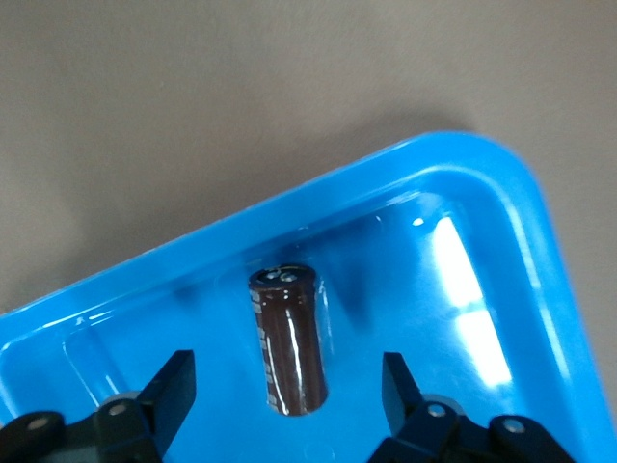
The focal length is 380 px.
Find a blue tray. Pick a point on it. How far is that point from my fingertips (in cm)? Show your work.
Where the fingertips would meet: at (288, 377), depth ≈ 16.4 cm
Blue tray: at (438, 153), depth ≈ 12.3 cm
Ahead = object depth - fingertip depth = 12.3 - 16.4 = -4.1 cm
Right of the fingertips ≈ 5.2 cm
Down from the fingertips ≈ -8.9 cm
Distance = √(ahead² + right² + down²) = √((-4.1)² + 5.2² + (-8.9)²) = 11.1 cm
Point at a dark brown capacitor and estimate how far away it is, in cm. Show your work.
Pixel: (289, 338)
Edge pixels: (280, 265), (295, 416)
Size in the image = √((295 - 280)² + (416 - 265)²) = 152 px
Actual size ≈ 6.5 cm
Distance = focal length × actual size / size in the image = 380 × 6.5 / 152 = 16.2 cm
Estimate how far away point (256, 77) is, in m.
0.156
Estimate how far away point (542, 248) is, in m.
0.131
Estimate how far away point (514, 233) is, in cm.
13.3
